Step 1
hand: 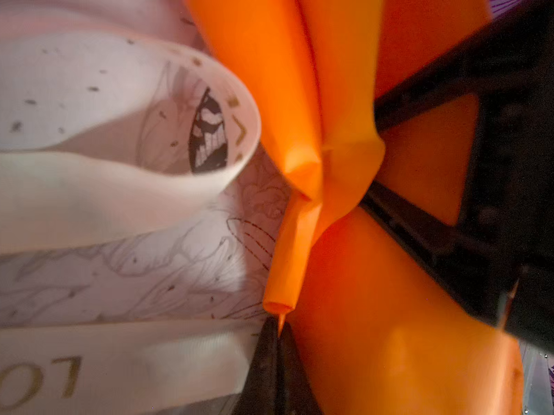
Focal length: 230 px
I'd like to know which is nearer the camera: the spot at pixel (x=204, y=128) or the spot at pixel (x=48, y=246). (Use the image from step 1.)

the spot at pixel (x=48, y=246)

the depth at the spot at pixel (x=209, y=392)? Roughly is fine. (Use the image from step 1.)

84 mm

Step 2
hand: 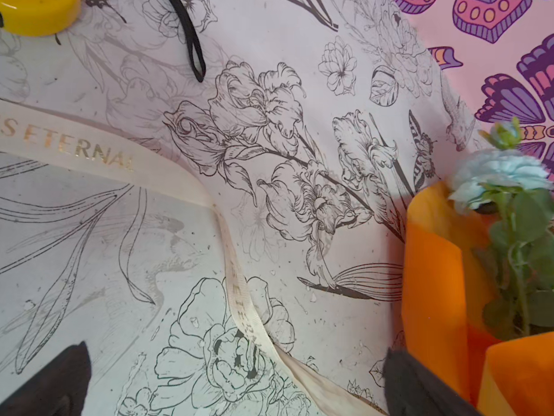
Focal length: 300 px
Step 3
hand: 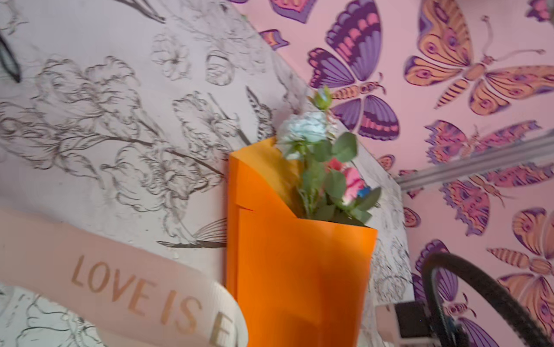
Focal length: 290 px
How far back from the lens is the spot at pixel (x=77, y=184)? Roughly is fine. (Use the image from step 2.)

158 mm

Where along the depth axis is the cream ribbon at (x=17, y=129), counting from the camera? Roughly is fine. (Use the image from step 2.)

142 mm

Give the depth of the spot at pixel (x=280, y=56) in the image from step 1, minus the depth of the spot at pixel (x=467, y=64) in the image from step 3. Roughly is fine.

-571 mm

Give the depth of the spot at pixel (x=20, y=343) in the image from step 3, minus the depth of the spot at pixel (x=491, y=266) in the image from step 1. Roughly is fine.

106 mm

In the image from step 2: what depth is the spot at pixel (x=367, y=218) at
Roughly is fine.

324 mm

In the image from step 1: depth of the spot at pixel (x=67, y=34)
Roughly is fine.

61 mm

